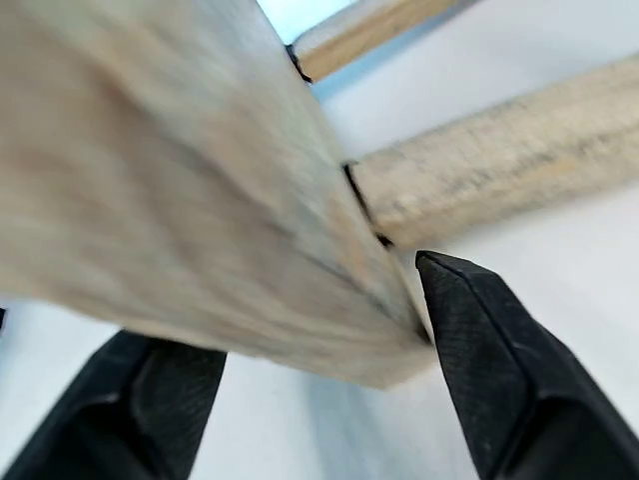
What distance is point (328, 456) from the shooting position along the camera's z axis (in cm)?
10.0

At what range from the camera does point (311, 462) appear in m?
0.101

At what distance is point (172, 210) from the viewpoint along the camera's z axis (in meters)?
0.052

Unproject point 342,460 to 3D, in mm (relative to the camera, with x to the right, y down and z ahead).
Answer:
(6, 67, 97)

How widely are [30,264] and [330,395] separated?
9.2cm

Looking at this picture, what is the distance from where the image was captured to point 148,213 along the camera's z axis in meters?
0.050

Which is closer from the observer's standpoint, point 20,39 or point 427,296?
point 20,39

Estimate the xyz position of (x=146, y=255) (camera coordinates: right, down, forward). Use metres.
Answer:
(-0.030, 0.001, 0.052)

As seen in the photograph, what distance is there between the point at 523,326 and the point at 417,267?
0.099 feet

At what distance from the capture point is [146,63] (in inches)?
2.03

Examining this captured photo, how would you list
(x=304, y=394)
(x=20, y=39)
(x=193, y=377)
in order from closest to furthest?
1. (x=20, y=39)
2. (x=193, y=377)
3. (x=304, y=394)

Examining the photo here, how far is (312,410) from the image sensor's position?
0.354 feet

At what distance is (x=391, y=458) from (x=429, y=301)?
0.051m

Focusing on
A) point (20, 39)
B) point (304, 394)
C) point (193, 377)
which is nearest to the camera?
point (20, 39)

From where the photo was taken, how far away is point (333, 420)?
104 mm

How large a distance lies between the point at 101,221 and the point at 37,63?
0.022 meters

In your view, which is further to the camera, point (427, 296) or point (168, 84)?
point (427, 296)

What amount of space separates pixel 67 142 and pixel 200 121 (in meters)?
0.021

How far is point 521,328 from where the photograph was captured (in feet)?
0.189

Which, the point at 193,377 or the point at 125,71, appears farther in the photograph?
the point at 193,377

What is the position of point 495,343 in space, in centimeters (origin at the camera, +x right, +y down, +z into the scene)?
(3.2, 1.8, 5.8)

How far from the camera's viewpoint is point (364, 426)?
99 millimetres
